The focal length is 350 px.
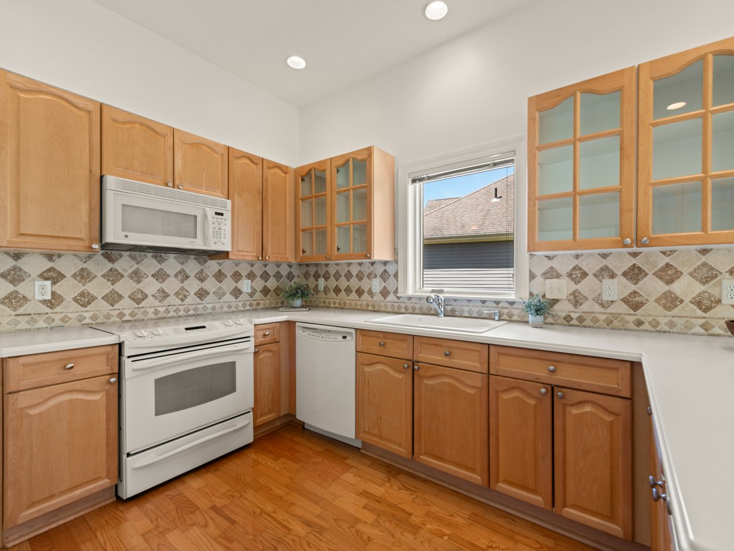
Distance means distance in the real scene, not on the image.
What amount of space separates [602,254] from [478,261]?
0.83 m

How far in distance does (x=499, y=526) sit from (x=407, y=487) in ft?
1.80

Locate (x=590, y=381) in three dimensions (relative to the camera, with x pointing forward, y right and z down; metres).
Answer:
(1.51, 1.01, 0.48)

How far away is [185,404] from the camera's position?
2.21m

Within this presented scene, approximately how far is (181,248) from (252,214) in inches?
26.4

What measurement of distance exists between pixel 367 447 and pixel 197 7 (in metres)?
3.21

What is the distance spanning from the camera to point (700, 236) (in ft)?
4.83

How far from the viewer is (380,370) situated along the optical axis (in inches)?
89.7

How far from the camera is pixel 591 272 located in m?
1.97

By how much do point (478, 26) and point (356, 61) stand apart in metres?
0.99

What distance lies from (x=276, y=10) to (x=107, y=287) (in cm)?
220

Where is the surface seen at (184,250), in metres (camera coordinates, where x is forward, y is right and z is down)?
(2.69, -1.37, -0.18)

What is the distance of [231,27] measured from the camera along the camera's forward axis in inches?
101

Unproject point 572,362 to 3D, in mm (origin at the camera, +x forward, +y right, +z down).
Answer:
(1553, 956, 405)

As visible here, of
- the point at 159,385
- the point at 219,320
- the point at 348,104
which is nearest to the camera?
the point at 159,385

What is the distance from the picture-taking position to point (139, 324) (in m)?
2.41

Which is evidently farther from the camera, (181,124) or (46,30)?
(181,124)

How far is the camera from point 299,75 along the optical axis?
124 inches

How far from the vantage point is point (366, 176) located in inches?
109

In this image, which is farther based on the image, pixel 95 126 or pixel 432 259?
pixel 432 259

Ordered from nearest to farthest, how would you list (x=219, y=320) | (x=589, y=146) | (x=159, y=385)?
(x=589, y=146)
(x=159, y=385)
(x=219, y=320)

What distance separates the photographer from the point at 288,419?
9.67 ft

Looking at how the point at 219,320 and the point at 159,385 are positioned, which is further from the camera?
the point at 219,320
